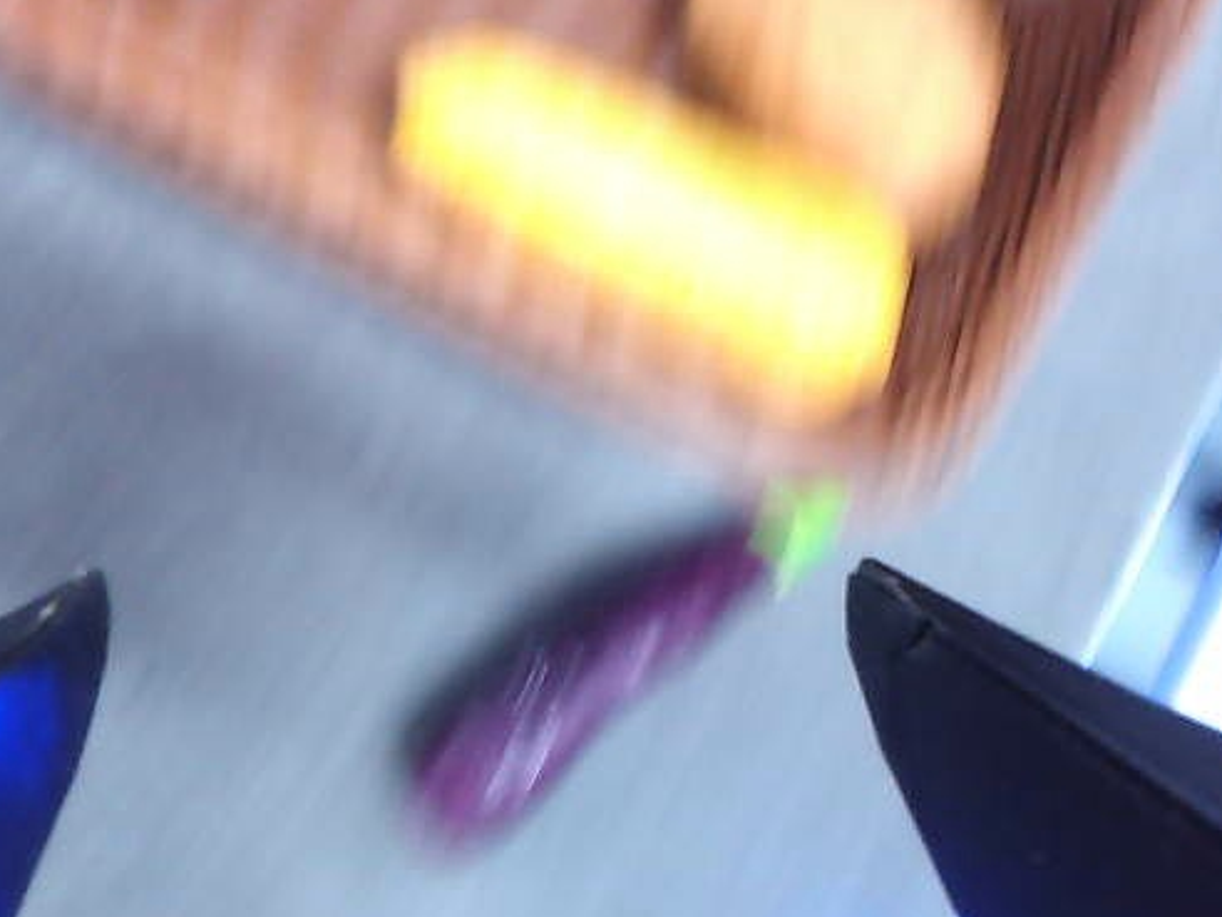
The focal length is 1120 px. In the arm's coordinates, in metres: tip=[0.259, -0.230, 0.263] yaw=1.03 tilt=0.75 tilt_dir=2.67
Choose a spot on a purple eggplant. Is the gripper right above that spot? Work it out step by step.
Purple eggplant: pixel (510, 731)
Where the gripper would land: (534, 748)
Offset right in the picture: about -0.007 m
Offset up in the picture: about 0.004 m
Picture right, in the arm's axes = (cos(yaw), sin(yaw)) = (cos(1.03), sin(1.03)) = (0.515, 0.857)
Picture up, in the arm's axes = (-sin(yaw), cos(yaw)) = (-0.857, 0.515)
Move = offset right * picture right + offset up * picture up = -0.007 * (0.515, 0.857) + 0.004 * (-0.857, 0.515) = (-0.007, -0.004) m
Target = tip + move = (0.259, -0.230) + (-0.007, -0.004) = (0.252, -0.234) m
Distance to move = sqrt((-0.007)^2 + (-0.004)^2) = 0.008 m
Lined up (within 0.02 m)? 0.008 < 0.02, so yes
